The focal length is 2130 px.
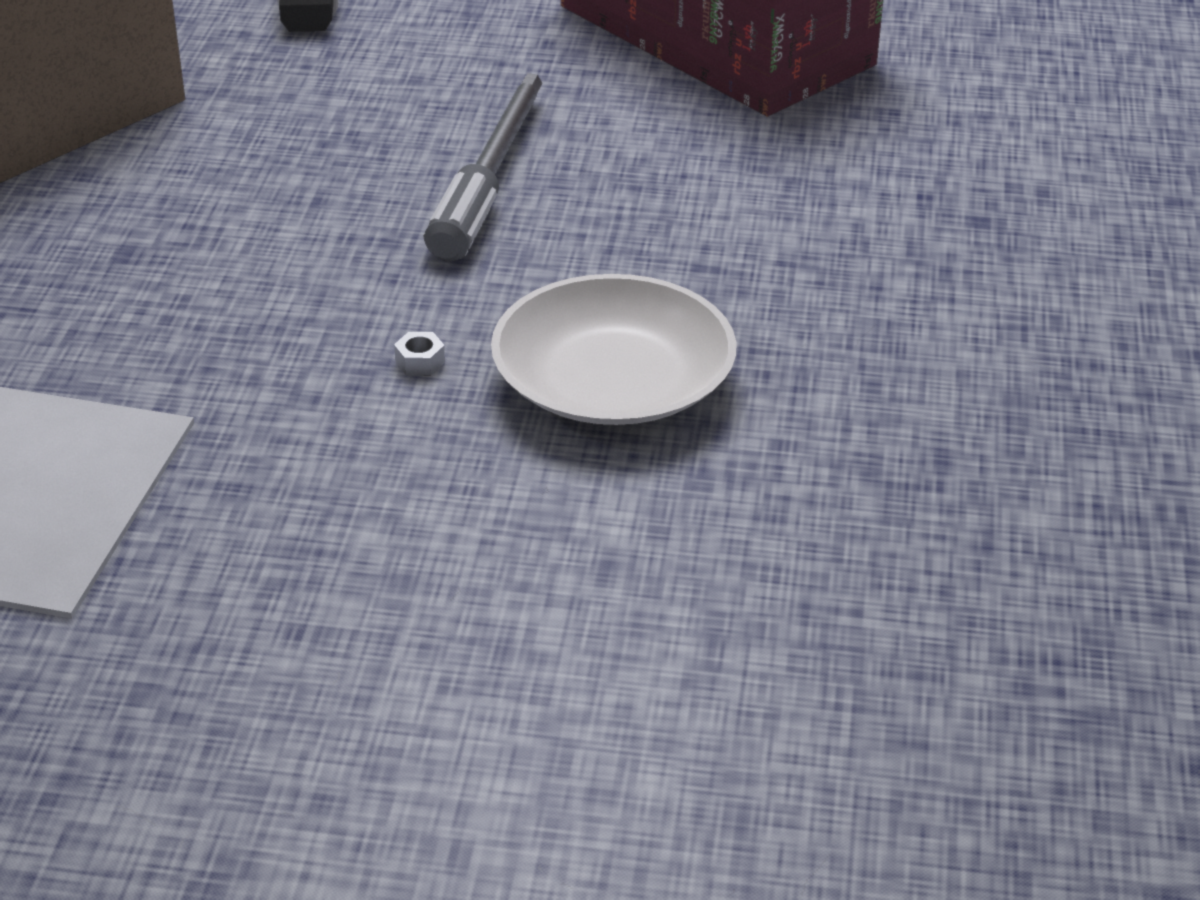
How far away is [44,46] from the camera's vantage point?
87.4cm

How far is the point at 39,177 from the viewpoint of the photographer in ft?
2.93

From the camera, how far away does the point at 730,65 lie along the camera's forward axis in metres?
0.94

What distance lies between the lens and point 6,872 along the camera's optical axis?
605mm

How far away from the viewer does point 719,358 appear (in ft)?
2.55

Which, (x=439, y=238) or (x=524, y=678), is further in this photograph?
(x=439, y=238)

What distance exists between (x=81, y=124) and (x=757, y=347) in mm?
314

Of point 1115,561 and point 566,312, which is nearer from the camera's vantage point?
point 1115,561

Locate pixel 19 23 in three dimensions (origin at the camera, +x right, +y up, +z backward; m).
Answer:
(-0.234, 0.172, -0.860)

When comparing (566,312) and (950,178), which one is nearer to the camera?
(566,312)

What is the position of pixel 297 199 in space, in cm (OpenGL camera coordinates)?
(-12.5, 10.4, -88.1)

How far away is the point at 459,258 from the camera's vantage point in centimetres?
84.3

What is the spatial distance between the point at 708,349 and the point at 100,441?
222 mm

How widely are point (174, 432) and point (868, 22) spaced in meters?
0.38

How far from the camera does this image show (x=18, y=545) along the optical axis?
27.93 inches

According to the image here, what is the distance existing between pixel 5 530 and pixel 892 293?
0.35 meters

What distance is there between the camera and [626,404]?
76.9 cm
